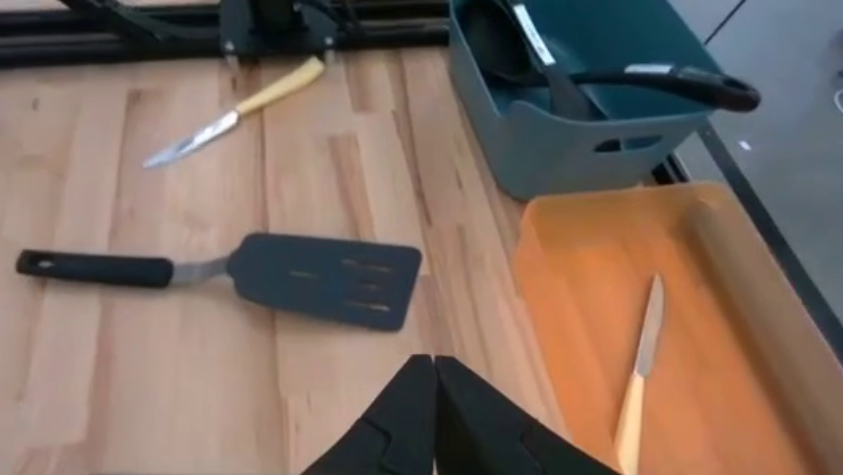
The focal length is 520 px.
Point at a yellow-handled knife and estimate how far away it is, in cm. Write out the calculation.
Position in the image: (305, 73)
Edge pixels: (156, 166), (322, 63)
Apparent size = sqrt((322 - 156)^2 + (166 - 63)^2) = 195 px
Physical size: about 20.7 cm
Depth = focal length * physical size / apparent size = 520 * 20.7 / 195 = 55.2 cm
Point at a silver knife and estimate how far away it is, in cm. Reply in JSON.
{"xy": [629, 421], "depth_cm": 38.0}
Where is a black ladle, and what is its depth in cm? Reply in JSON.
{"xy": [510, 62], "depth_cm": 54.1}
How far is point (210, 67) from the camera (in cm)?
56.1
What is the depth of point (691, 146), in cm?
177.4
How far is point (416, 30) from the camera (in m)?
0.59
